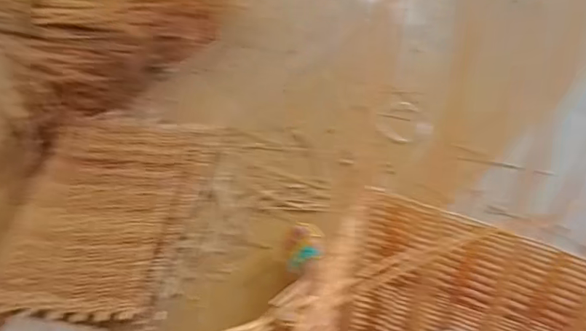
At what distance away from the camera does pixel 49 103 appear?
47.90 inches

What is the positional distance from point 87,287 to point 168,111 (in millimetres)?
545

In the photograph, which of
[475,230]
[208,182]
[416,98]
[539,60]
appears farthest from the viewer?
[539,60]

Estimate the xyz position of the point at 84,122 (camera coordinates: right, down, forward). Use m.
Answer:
(-0.532, -0.109, 1.290)

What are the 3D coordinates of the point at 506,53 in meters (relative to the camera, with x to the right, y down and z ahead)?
(0.728, -0.381, 1.786)

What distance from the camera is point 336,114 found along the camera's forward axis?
4.405 ft

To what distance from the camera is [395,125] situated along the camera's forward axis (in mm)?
1313

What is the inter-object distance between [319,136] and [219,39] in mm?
477

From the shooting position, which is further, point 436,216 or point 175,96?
point 175,96

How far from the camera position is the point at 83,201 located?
3.799ft

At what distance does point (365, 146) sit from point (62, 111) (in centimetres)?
75.3

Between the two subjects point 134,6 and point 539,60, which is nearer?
point 134,6

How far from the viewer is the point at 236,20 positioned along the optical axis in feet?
5.208

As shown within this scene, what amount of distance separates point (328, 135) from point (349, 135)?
0.052m

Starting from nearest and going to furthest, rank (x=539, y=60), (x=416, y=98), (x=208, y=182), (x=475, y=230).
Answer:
(x=475, y=230) < (x=208, y=182) < (x=416, y=98) < (x=539, y=60)

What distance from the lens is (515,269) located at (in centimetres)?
75.2

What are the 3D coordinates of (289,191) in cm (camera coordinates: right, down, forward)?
(-0.9, 6.2, 121.8)

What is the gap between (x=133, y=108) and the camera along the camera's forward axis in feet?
4.590

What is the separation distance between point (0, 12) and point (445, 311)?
1419mm

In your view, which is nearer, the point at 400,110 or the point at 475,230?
the point at 475,230

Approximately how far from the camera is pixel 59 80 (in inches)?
47.77

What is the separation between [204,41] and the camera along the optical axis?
5.020ft

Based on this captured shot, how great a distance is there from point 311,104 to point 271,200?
307mm
